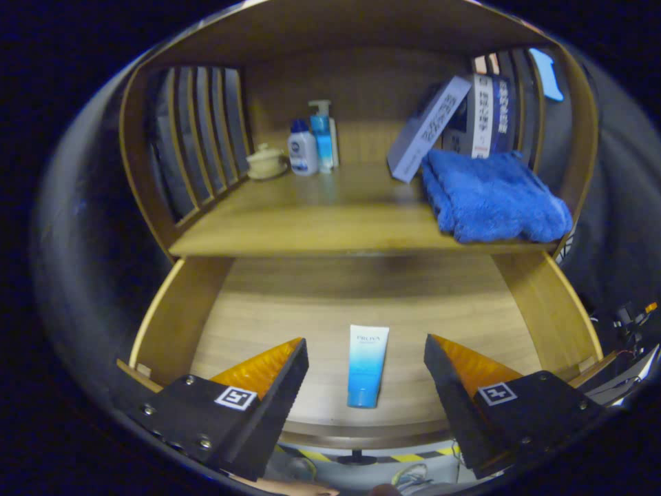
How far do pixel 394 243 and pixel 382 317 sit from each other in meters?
0.12

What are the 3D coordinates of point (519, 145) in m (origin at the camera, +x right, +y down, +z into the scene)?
(0.279, -0.193, 0.218)

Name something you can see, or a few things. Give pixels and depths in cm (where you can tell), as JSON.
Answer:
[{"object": "blue-and-white tube", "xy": [365, 365], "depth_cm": 20.8}, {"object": "small lidded jar", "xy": [266, 162], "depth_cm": 41.7}, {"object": "countertop", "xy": [307, 220], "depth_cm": 28.0}, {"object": "folded blue towel", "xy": [493, 196], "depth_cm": 17.4}, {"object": "pulled-open drawer", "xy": [176, 324]}]

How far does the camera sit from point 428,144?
295mm

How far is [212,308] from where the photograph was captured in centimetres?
32.2

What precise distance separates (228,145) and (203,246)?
269 millimetres

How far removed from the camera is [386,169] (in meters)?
0.42

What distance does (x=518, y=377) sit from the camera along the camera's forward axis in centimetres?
5.8

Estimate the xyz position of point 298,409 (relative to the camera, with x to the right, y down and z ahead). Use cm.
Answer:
(-4.6, 20.1, 18.6)

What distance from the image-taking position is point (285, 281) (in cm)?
35.4

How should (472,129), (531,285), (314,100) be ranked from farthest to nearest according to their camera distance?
(314,100) → (472,129) → (531,285)

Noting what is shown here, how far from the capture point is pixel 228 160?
40.7cm

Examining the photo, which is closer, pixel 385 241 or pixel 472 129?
pixel 385 241

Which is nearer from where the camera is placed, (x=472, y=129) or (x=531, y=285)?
(x=531, y=285)

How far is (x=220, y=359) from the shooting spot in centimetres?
24.5

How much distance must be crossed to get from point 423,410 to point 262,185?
0.49 m

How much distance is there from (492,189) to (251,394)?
0.27 m

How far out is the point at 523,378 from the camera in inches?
2.05
